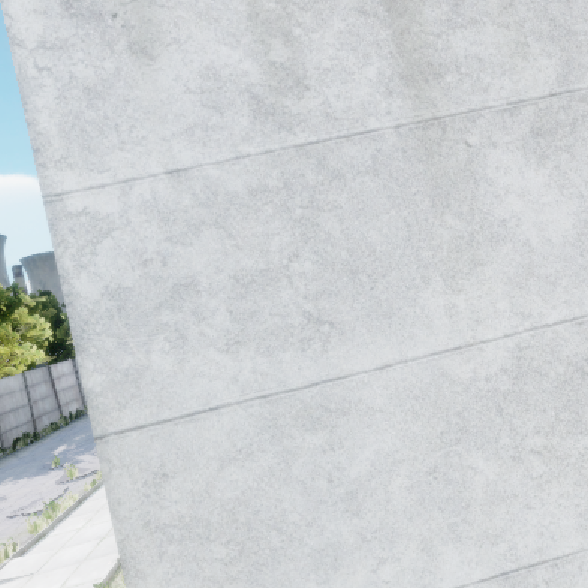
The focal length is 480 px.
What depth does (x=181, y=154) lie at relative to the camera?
2.84 meters

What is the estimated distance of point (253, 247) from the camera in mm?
2814

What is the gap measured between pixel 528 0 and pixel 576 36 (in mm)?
375

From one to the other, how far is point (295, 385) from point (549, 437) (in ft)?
5.07

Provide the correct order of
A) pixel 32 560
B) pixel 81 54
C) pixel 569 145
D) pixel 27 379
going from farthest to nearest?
pixel 27 379 → pixel 32 560 → pixel 81 54 → pixel 569 145

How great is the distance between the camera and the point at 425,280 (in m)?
2.75

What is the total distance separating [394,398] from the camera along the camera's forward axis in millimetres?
2771

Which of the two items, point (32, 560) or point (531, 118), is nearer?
point (531, 118)

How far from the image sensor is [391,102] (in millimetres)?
2755

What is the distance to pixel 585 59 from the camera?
267 centimetres

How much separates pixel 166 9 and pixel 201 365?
207 centimetres

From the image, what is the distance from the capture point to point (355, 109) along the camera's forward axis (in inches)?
109

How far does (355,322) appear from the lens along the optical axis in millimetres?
2781

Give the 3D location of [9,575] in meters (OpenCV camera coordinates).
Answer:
(-5.89, 5.92, 11.61)

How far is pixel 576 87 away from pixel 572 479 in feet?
7.85

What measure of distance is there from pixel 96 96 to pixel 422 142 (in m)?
1.89

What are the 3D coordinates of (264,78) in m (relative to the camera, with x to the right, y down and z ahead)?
(-0.16, -1.27, 2.80)

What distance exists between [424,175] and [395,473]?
1.75 m

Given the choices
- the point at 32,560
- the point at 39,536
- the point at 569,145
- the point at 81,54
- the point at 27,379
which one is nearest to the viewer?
the point at 569,145

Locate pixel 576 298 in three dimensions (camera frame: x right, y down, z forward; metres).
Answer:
(1.72, 0.03, 2.69)

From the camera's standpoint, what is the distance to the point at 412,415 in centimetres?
276

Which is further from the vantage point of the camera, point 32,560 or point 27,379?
point 27,379

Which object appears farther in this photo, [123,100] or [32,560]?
[32,560]
